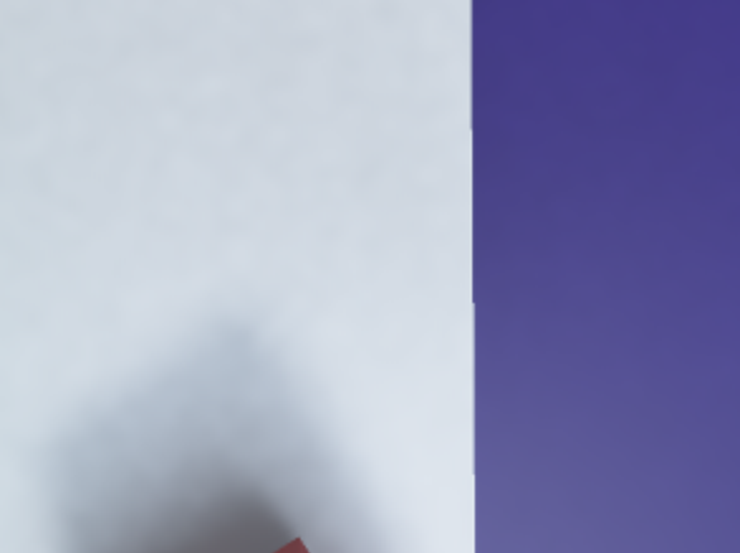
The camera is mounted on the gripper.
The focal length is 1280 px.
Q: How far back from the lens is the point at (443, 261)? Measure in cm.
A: 20.2
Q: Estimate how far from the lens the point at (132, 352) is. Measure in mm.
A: 200
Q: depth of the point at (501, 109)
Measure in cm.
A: 20.2
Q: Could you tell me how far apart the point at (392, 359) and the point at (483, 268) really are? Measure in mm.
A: 21
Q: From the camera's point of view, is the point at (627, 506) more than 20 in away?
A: no
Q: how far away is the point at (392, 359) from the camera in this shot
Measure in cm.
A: 20.3
